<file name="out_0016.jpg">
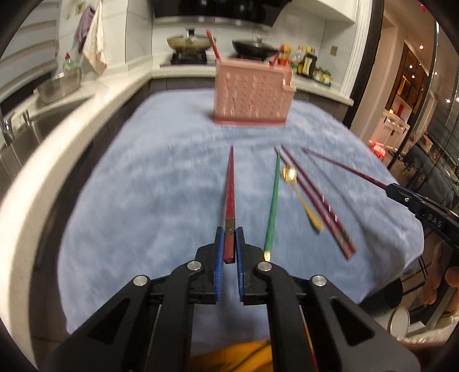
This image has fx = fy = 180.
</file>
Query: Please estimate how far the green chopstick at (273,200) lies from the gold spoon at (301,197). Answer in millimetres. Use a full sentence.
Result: The Euclidean distance from the green chopstick at (273,200) to the gold spoon at (301,197) measures 47 millimeters.
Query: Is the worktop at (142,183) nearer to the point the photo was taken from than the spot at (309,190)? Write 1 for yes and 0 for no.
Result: 1
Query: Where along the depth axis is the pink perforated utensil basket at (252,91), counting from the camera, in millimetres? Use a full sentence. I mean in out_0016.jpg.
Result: Seen from the camera, the pink perforated utensil basket at (252,91) lies at a depth of 330 millimeters.
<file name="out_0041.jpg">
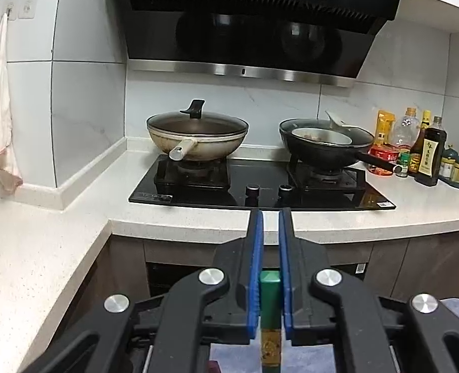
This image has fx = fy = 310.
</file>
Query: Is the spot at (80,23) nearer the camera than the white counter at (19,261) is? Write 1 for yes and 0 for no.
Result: 0
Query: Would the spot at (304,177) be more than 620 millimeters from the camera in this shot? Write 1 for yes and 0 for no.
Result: 1
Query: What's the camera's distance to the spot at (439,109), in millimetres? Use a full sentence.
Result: As far as I can tell, the spot at (439,109) is 1202 millimeters from the camera.
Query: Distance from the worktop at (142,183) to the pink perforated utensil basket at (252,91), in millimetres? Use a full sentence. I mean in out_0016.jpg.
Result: A string stretched from the pink perforated utensil basket at (252,91) to the worktop at (142,183) would measure 278 millimeters.
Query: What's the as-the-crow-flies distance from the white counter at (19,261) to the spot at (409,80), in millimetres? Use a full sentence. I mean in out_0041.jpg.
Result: The vector from the white counter at (19,261) to the spot at (409,80) has a length of 1513 millimeters.
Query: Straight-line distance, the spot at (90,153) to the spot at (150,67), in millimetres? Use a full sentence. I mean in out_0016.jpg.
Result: Between the spot at (90,153) and the spot at (150,67), the distance is 769 millimeters.
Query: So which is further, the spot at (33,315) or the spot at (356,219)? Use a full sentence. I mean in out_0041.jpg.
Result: Of the spot at (33,315) and the spot at (356,219), the one with the larger depth is the spot at (356,219).
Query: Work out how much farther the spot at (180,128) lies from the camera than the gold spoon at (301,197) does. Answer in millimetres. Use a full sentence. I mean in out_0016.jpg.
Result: How much farther the spot at (180,128) is than the gold spoon at (301,197) from the camera: 105 millimeters.
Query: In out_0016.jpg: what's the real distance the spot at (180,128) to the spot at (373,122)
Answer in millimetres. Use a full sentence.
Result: distance from the spot at (180,128) to the spot at (373,122) is roughly 2724 millimeters
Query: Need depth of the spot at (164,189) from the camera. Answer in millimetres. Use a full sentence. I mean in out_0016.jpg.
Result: The z-distance from the camera to the spot at (164,189) is 221 millimeters.
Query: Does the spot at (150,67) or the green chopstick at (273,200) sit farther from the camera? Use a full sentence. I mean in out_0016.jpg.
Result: Of the spot at (150,67) and the green chopstick at (273,200), the one with the larger depth is the spot at (150,67).
